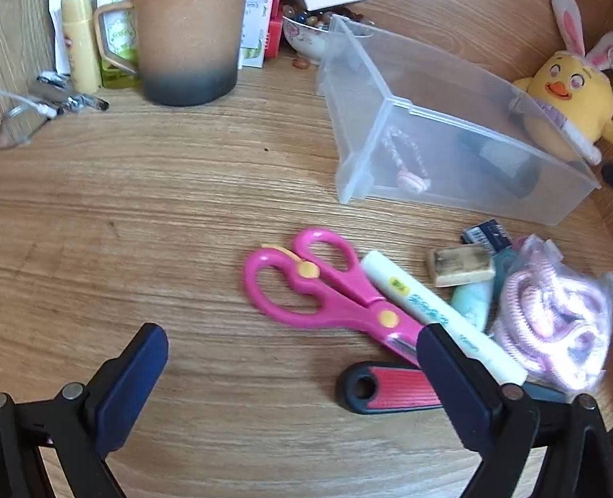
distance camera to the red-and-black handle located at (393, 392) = 0.119 m
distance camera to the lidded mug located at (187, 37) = 0.163 m
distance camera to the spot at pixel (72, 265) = 0.128 m
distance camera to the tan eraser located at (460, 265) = 0.161 m
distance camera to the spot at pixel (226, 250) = 0.156 m
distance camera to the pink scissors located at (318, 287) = 0.141 m
